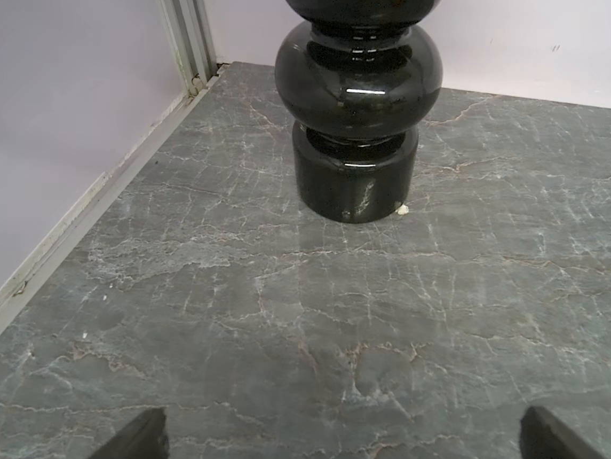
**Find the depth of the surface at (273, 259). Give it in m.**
0.249 m.

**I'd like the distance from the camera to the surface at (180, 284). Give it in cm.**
24.2 cm.

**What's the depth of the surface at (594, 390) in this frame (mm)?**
179 mm.

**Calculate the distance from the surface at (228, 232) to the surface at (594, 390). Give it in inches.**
9.4 in.

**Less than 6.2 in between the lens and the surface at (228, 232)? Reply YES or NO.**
NO.

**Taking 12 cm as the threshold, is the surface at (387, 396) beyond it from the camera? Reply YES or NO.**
YES.

